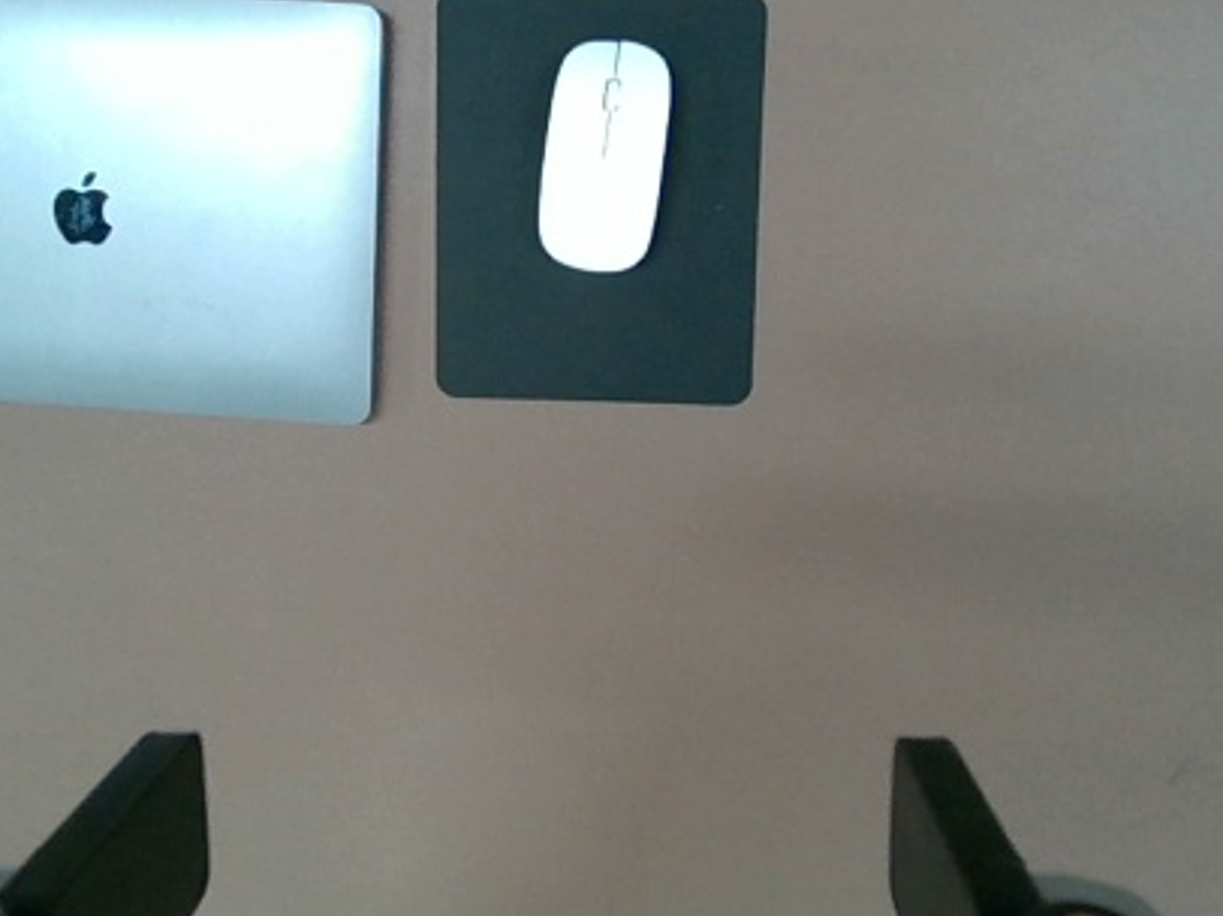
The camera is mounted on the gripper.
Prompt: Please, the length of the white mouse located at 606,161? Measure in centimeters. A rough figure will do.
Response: 11 cm

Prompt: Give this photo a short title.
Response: Tabletop Seen From a Gripper

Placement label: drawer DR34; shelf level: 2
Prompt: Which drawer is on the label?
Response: The label gives drawer DR34.

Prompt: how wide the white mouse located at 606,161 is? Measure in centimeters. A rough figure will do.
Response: 6 cm

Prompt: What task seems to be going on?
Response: Unclear; the gripper is open and holding nothing.

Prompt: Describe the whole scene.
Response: A closed silver laptop with a dark apple logo lies at the upper left of a plain brownish surface, partly out of view. To its right, a white computer mouse sits on a dark mouse pad. Two dark gripper fingers reach in from the bottom corners, and the rest of the surface is mostly empty.

